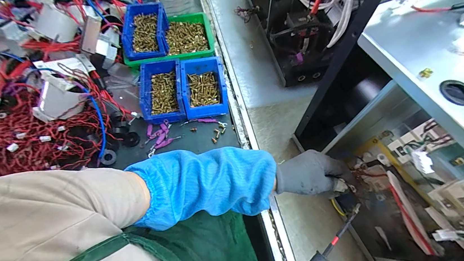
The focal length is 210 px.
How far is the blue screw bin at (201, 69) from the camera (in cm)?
55.1
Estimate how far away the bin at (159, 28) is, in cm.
58.2
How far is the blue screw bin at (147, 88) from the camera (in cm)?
53.9
